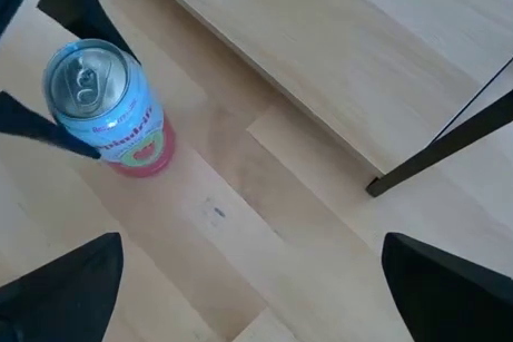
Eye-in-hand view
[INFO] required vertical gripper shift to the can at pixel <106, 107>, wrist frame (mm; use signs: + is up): 25
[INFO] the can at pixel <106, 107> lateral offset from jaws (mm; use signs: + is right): -83
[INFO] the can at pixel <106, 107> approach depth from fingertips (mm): 126
